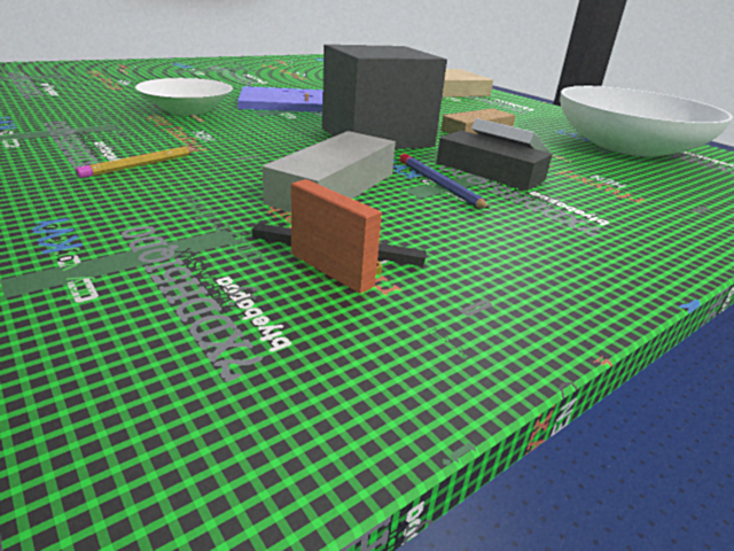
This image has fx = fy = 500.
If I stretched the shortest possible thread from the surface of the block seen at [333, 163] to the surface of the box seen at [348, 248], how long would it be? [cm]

4.5

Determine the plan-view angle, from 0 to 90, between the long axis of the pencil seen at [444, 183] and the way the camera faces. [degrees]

31

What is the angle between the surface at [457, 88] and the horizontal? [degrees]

90

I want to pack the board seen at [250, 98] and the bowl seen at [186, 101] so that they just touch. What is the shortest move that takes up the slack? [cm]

1.6

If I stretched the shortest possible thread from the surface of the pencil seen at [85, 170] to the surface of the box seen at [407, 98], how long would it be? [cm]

14.8

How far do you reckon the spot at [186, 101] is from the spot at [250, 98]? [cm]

10.5

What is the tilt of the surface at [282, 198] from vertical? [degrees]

0

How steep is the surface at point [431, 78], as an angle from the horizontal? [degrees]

90

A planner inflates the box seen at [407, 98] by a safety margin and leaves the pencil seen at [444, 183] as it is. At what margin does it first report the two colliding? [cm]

3.9

